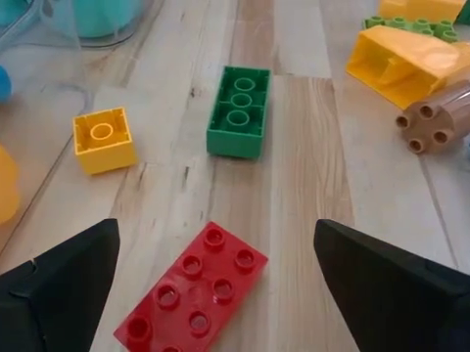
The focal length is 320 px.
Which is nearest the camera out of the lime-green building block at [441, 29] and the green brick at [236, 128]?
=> green brick
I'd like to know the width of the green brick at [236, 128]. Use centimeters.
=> 3.2
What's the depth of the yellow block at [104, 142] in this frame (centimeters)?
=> 18.6
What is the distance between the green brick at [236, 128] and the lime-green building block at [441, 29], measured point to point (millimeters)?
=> 186
